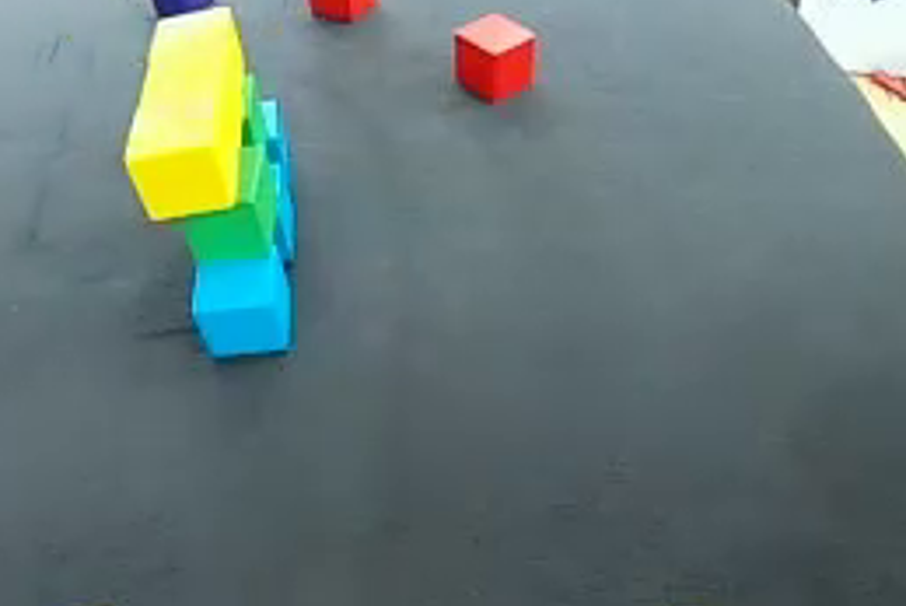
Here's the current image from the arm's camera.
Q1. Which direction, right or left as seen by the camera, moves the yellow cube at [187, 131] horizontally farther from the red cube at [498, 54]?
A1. left

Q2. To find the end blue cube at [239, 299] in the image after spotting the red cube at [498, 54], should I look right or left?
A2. left

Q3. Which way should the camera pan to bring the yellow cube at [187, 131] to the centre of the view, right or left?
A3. left

